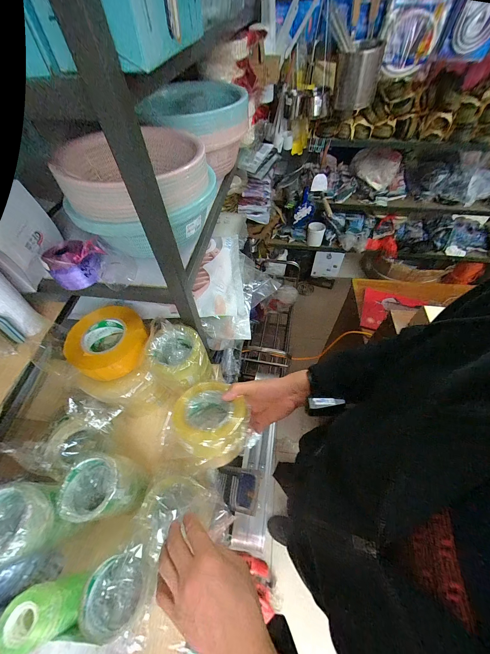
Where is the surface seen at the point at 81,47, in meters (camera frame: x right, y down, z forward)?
(-0.141, -0.240, 0.212)

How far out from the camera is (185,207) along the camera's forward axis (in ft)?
1.464

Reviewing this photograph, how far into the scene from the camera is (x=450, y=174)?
1.331 m

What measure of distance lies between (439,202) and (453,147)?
0.279m

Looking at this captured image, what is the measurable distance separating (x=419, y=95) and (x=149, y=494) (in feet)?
5.619

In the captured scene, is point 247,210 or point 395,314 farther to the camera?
point 247,210

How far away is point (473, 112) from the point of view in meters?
1.114

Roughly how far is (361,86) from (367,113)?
8.32 inches

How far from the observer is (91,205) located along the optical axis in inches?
16.26

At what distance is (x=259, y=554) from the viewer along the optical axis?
0.732m

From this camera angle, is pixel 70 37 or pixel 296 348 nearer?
pixel 70 37

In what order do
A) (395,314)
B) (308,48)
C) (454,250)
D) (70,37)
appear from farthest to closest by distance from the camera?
1. (454,250)
2. (308,48)
3. (395,314)
4. (70,37)

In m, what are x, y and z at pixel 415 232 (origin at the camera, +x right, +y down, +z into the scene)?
(1.122, -0.620, 1.620)

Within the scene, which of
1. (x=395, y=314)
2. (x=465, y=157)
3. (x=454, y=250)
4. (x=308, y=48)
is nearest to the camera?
(x=395, y=314)

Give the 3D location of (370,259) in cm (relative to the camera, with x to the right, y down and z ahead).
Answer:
(92.5, -49.9, 181.9)

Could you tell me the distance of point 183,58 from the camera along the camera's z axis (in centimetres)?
68.8

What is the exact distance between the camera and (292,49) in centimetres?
113.7

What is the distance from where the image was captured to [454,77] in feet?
3.394

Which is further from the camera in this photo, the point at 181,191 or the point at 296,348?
the point at 296,348

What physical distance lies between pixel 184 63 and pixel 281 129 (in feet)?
2.036

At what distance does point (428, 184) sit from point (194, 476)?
1.823m

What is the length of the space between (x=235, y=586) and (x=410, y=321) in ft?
2.221

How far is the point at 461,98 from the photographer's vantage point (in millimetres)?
1131
